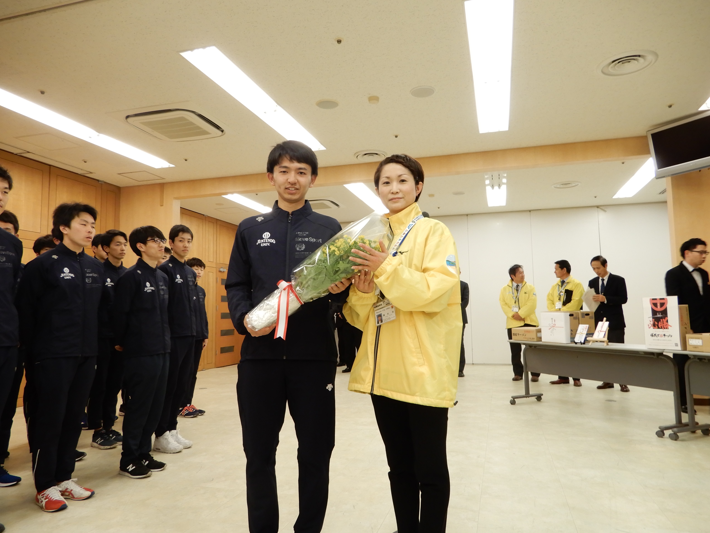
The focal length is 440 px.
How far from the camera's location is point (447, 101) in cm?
471

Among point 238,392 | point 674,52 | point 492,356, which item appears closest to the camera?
point 238,392

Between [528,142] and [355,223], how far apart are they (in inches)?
206

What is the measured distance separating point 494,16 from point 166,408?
157 inches

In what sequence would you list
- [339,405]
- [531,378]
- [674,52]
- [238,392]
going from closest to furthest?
1. [238,392]
2. [674,52]
3. [339,405]
4. [531,378]

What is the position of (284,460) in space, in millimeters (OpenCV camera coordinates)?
(-518, 1419, 3204)

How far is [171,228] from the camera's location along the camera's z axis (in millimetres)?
3817

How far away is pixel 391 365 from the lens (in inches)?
61.5

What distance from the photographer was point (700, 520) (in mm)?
2221

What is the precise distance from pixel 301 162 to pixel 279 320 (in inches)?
25.3

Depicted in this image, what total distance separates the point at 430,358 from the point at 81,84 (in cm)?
449

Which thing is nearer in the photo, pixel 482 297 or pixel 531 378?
pixel 531 378

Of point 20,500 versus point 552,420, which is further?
point 552,420

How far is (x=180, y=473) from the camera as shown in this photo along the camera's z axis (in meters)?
2.98

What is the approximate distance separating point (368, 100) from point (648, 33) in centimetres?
251

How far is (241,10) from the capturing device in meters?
3.25

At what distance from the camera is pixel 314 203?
856 cm

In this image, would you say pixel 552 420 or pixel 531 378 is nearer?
pixel 552 420

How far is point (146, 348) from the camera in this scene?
9.58 ft

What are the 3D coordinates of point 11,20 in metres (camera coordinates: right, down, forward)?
(-2.61, -1.87, 3.32)

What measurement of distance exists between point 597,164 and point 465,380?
396 centimetres

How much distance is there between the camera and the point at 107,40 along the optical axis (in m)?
3.56

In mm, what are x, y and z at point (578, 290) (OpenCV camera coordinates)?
(3412, 366, 6698)
